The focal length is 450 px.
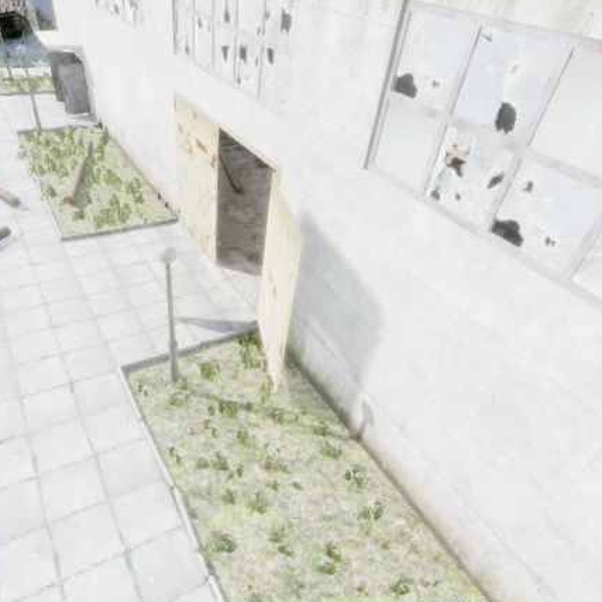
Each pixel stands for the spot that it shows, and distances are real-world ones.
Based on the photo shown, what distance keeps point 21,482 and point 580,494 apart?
8.41 metres

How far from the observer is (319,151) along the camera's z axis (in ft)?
26.7

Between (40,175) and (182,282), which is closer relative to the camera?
(182,282)

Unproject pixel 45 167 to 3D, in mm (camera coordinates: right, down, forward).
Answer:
(-10079, -5204, 17422)

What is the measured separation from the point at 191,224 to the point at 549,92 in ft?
36.2

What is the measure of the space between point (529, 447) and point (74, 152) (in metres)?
19.4

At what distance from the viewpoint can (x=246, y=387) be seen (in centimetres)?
983

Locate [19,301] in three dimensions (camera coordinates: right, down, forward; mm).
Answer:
(-7284, 13, 10992)

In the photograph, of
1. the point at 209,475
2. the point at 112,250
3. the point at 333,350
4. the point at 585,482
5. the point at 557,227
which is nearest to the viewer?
the point at 585,482

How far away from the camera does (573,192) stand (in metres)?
15.9

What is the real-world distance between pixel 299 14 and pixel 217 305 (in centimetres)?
668

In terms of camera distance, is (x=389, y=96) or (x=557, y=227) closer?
(x=389, y=96)

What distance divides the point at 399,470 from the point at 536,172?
42.6 feet

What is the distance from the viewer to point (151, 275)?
41.6ft

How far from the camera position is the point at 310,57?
7809 millimetres

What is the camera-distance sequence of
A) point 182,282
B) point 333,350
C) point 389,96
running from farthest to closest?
1. point 182,282
2. point 333,350
3. point 389,96

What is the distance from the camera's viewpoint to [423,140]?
22.8m

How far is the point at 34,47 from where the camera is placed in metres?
32.9

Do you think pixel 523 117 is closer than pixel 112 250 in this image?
No

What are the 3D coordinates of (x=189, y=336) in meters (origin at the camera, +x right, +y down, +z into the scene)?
(-2.79, 0.90, 10.89)

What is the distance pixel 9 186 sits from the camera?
15.8 meters

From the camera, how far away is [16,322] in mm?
10368

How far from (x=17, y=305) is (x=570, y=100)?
21.9 meters
